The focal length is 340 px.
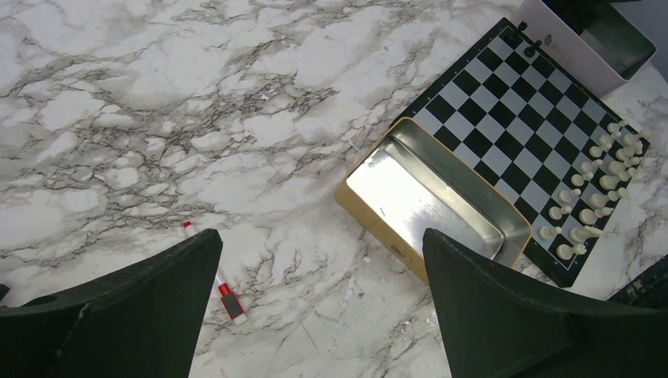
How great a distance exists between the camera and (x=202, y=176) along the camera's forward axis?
14.17 inches

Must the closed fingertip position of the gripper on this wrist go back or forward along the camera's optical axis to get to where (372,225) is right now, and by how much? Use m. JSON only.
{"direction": "forward", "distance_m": 0.212}

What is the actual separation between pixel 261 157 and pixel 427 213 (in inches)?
7.89

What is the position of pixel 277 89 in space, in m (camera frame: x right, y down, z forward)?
(-0.072, -0.125, 0.412)

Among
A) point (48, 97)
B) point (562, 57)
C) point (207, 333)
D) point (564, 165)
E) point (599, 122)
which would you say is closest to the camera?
point (207, 333)

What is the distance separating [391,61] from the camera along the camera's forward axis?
46.1 cm

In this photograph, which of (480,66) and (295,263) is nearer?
(295,263)

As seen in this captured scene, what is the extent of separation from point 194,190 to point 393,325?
24.9 cm

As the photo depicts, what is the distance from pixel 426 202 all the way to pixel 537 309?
1.122 feet

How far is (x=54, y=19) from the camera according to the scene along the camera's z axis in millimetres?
382

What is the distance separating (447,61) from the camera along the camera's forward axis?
48.3 cm

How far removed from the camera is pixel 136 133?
36.0cm

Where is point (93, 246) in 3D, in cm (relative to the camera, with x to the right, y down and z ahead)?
(-23.0, 5.0, 31.8)

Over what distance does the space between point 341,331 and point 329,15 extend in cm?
40.2

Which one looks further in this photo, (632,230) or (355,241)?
(632,230)

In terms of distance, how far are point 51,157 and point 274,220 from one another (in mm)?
229

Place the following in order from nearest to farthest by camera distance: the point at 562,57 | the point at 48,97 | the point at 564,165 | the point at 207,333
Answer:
the point at 207,333
the point at 48,97
the point at 564,165
the point at 562,57

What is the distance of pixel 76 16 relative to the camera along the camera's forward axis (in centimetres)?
38.9

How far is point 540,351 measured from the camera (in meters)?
0.065

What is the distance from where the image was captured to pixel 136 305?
8.5cm

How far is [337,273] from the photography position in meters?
0.357

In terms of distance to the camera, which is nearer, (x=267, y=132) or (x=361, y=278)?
(x=361, y=278)

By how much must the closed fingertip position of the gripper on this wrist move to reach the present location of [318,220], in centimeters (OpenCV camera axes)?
(-1.3, 1.1, 22.2)

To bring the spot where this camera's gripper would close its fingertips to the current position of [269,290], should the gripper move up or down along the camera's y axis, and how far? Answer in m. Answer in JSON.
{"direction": "down", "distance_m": 0.078}

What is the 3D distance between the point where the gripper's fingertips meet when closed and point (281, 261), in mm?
213

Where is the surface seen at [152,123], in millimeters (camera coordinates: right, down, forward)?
(-200, -76, 367)

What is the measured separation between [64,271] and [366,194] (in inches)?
11.88
